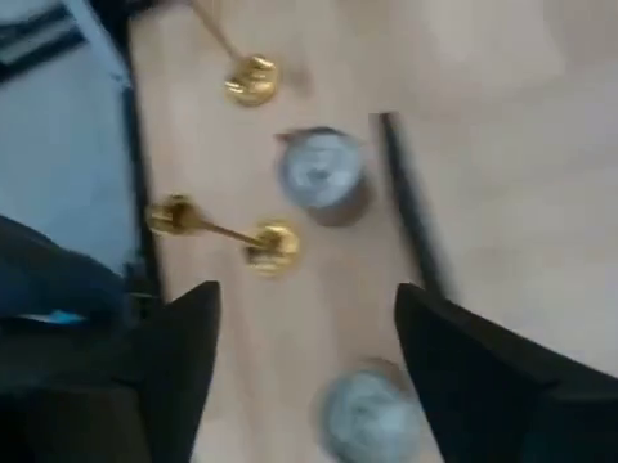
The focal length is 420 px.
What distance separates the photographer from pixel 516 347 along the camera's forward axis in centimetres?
7.4

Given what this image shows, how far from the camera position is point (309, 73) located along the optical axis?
48.3 cm

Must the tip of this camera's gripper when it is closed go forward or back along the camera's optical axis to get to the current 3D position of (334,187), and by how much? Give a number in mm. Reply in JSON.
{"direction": "forward", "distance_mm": 255}

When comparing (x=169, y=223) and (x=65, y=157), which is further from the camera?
(x=65, y=157)

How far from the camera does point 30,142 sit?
585 mm

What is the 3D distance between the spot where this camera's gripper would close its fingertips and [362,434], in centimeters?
26.4

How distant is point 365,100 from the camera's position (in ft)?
1.514

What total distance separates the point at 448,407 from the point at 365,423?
0.273 m

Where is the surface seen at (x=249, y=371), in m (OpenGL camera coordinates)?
(-0.066, -0.151, -0.447)

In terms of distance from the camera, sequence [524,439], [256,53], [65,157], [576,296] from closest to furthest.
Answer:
[524,439]
[576,296]
[256,53]
[65,157]

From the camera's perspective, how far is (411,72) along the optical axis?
45.3cm

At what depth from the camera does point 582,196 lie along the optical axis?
0.395 m

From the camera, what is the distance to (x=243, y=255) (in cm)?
46.8

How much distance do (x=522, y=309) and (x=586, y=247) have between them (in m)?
0.077

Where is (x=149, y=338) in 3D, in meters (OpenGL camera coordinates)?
(-0.028, -0.019, -0.070)

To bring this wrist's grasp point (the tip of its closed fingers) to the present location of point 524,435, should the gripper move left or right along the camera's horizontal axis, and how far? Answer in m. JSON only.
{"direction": "right", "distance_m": 0.031}

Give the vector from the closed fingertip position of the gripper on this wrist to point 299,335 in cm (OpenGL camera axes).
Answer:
(-1.2, -9.1, -33.0)

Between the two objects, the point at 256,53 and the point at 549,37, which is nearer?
the point at 549,37

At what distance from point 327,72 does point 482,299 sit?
29.1 centimetres

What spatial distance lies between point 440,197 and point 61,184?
19.56 inches

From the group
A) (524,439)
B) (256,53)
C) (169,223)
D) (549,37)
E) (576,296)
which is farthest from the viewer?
(256,53)

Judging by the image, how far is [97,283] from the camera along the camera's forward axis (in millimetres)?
410

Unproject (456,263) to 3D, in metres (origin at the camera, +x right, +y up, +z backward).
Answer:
(0.140, -0.030, -0.413)

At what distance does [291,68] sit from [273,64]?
0.023 meters

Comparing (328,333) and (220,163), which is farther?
(220,163)

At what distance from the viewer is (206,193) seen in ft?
1.622

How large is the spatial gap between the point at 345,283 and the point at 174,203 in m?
0.213
